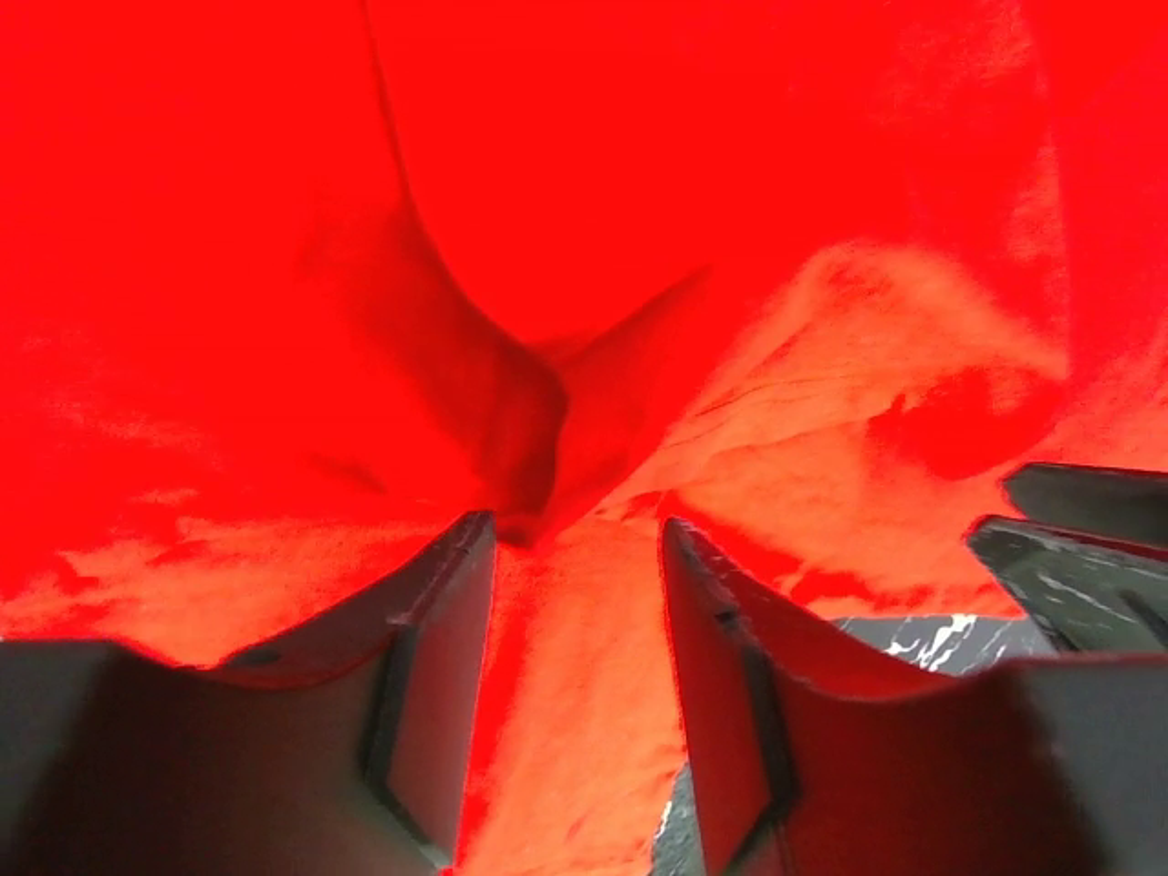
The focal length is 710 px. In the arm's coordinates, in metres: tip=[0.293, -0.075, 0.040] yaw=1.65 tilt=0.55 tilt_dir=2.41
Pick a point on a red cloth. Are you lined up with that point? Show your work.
Red cloth: at (760, 269)
Spot straight below the gripper: (529, 471)
Offset right in the image ~ 0.052 m
Offset up in the image ~ 0.047 m
Image right, in the arm's axes = (cos(yaw), sin(yaw)) = (cos(1.65), sin(1.65)) = (-0.079, 0.997)
Image up, in the arm's axes = (-sin(yaw), cos(yaw)) = (-0.997, -0.079)
Move = offset right * image right + offset up * image up = 0.052 * (-0.079, 0.997) + 0.047 * (-0.997, -0.079) = (-0.051, 0.048) m
Goal = tip + move = (0.293, -0.075) + (-0.051, 0.048) = (0.242, -0.027) m
Distance to move = sqrt((-0.051)**2 + 0.048**2) = 0.070 m
Lined up (within 0.02 m)? 0.070 >= 0.02, so no
